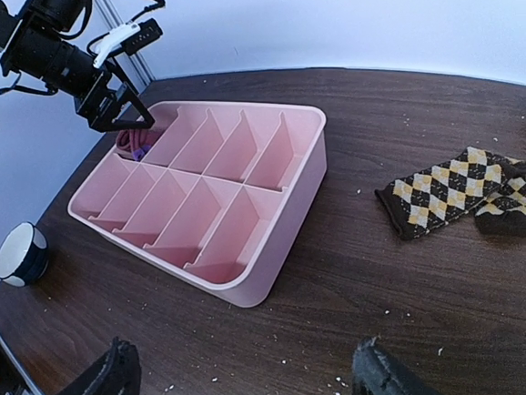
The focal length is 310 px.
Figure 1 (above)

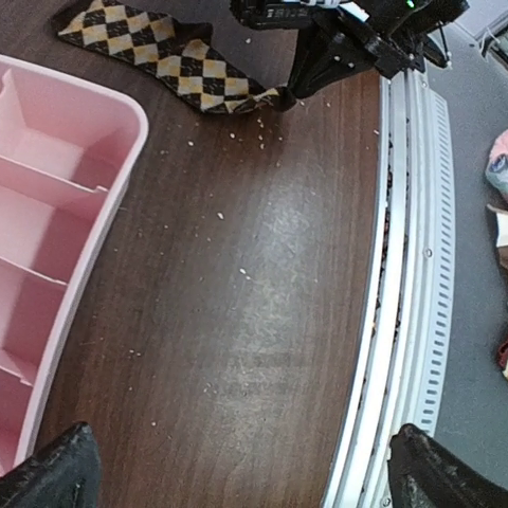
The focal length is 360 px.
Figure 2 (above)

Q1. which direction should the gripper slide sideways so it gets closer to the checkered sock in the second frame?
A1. Left

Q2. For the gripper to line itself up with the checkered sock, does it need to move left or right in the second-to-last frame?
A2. Right

